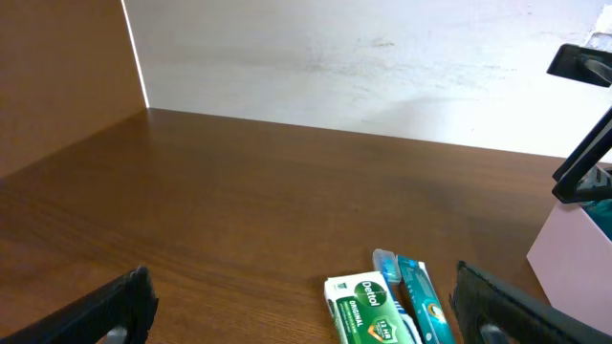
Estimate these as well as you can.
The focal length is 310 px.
moving the gripper right: does that increase its distance from the teal toothpaste box at pixel (432, 316)? -> No.
Keeping the gripper fixed, which way in the image must the soap box at pixel (368, 323) be moved to line up with it: left or right? -> Left.
